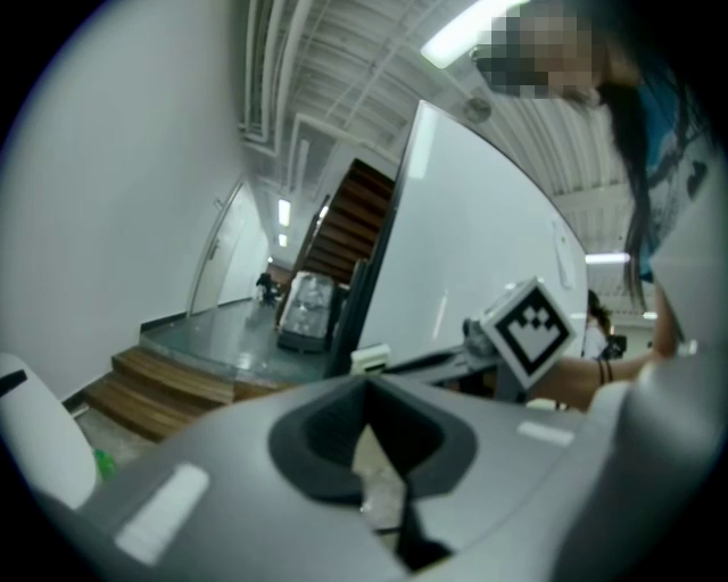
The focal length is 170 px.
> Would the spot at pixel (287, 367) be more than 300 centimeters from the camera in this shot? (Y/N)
N.
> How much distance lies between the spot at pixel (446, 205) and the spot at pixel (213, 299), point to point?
~323.5 centimeters.
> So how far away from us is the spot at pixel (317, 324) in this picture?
~210.8 centimeters.
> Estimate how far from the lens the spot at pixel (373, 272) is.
~28.5 centimeters.
